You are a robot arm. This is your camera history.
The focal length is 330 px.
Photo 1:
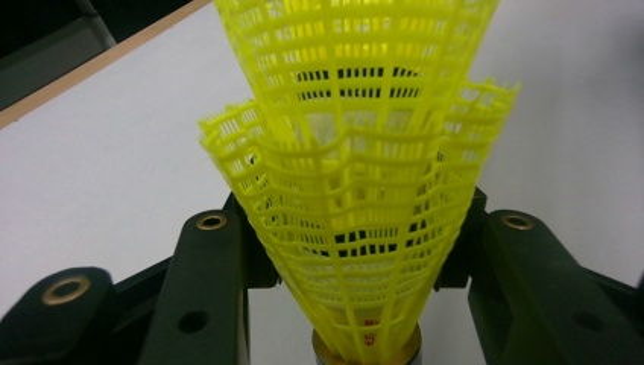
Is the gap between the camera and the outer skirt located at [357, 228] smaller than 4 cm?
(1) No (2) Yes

(1)

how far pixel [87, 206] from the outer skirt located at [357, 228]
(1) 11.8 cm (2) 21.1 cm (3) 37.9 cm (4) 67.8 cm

(2)

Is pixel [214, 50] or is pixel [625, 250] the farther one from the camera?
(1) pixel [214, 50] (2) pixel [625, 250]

(1)

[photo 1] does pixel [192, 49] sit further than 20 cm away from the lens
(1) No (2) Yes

(2)

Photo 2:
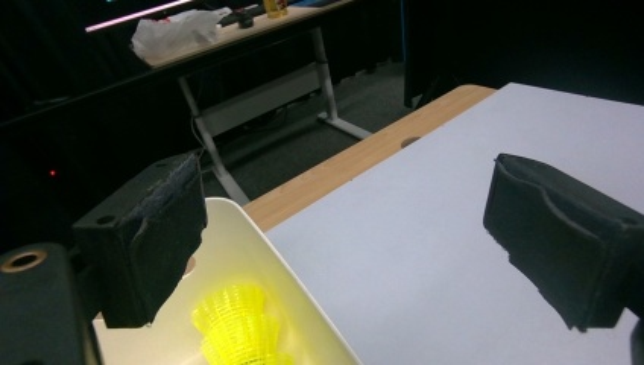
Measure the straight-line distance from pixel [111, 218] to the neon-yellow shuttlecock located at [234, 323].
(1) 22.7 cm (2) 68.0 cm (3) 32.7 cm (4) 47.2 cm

(1)

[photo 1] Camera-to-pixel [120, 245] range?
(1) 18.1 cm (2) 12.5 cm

(1)

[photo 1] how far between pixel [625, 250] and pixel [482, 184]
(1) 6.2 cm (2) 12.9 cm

(1)

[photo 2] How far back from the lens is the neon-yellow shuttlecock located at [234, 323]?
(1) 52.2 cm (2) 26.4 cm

(2)

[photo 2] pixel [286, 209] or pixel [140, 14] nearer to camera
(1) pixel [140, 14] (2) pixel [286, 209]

(2)

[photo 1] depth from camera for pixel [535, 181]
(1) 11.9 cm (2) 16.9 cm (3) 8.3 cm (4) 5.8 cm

(2)

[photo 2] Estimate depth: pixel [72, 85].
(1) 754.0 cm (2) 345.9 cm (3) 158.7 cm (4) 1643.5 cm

(3)

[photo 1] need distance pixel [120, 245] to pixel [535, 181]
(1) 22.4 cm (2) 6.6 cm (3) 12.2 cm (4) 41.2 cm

(1)

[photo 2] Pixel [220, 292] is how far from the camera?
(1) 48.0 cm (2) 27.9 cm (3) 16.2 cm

(2)

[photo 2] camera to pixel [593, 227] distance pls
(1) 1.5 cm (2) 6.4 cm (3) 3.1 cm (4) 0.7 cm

(2)

